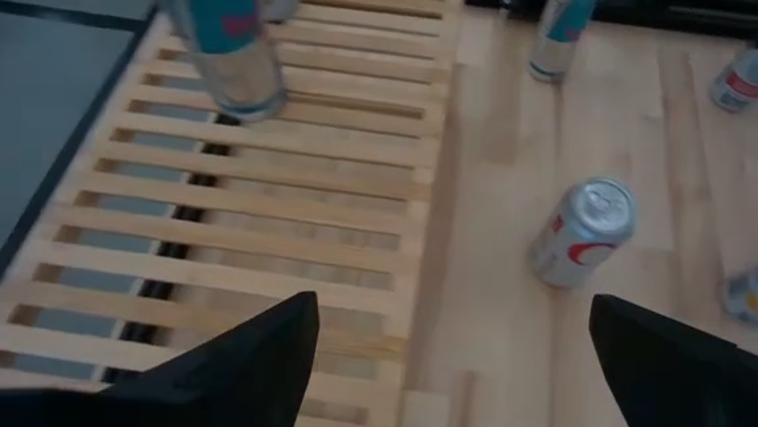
Q1. in the photo, does the slim blue-and-silver can at 219,25 have to go down or up to get to the silver-and-red can at 590,224?
A1. down

Q2. moving the silver-and-red can at 590,224 right: does that increase its distance from the gripper? (Y/N)
A2. Y

Q3. Is the slim blue-and-silver can at 219,25 positioned on the right of my jaws? (Y/N)
A3. N

Q4. After a forward step of 260 mm, would the gripper's fingertips sit short of the slim blue-and-silver can at 219,25? (Y/N)
A4. N

